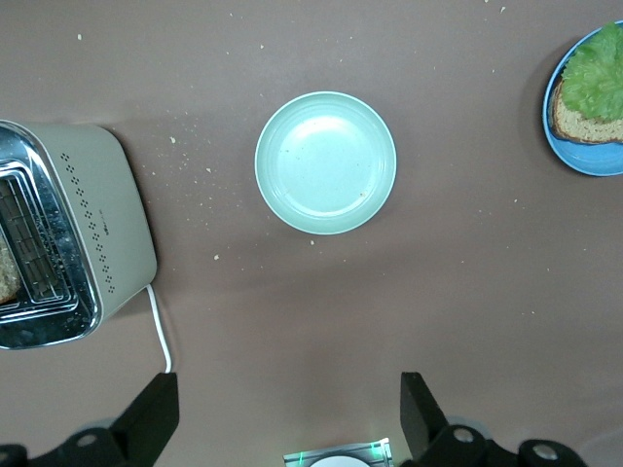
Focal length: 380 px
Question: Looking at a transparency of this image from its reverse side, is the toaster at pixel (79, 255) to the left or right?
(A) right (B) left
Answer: A

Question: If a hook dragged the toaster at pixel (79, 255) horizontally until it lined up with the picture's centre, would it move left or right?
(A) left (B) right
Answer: B

